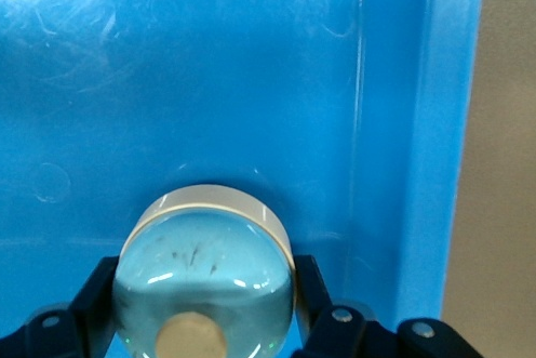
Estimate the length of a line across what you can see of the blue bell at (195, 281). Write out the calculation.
Physical span: about 5.7 cm
Edge pixels: (114, 281), (294, 281)
Apparent span = 294 - 114 = 180 px
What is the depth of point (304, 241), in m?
0.16
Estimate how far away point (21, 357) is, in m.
0.10
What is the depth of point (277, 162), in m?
0.15
